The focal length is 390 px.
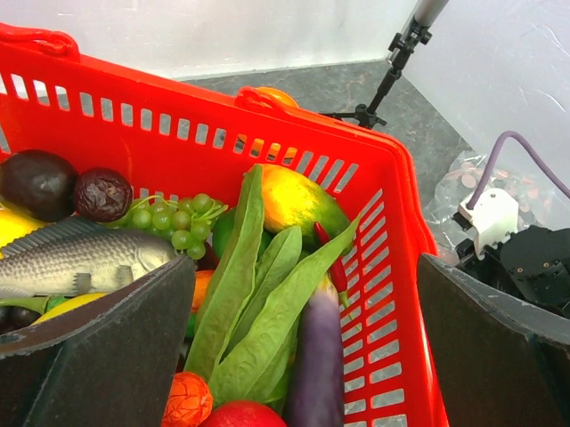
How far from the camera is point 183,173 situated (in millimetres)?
378

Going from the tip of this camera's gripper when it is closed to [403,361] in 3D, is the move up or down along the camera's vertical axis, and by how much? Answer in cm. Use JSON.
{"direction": "down", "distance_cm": 8.2}

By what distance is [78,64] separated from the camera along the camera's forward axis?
0.298m

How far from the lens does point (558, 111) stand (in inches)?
27.45

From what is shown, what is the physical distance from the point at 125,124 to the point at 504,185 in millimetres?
713

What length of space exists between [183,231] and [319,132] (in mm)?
155

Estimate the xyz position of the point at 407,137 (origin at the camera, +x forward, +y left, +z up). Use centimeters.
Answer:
(77.2, -25.0, 15.5)

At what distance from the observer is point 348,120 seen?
2.340ft

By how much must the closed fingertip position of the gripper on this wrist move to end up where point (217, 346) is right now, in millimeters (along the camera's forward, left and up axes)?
(135, 56, -78)

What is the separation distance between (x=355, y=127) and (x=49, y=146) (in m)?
0.276

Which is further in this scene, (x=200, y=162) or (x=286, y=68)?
(x=286, y=68)

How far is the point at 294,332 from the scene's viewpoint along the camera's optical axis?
1.072ft

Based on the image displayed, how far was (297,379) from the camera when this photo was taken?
0.305m

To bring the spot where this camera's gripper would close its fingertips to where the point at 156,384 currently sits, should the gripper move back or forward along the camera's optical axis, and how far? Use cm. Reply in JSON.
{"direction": "back", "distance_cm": 3.6}

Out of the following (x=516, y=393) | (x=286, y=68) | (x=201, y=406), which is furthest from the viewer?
(x=286, y=68)

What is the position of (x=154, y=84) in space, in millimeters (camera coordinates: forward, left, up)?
(309, 102, 102)

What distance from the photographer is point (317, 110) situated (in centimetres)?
73.4

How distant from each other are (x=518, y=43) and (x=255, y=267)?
73.3 centimetres

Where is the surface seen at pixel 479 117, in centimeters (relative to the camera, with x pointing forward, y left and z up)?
(82.7, -43.2, 21.3)

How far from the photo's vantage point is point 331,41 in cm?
81.4

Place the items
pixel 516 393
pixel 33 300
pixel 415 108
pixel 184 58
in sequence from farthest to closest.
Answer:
pixel 415 108 → pixel 184 58 → pixel 33 300 → pixel 516 393

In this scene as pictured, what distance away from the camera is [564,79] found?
677 mm

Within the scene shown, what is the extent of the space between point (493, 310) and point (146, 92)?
0.300 meters

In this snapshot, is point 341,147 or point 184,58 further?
point 184,58

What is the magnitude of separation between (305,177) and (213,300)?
13.5cm

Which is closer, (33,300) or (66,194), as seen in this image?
(33,300)

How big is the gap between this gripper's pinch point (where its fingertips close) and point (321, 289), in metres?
0.194
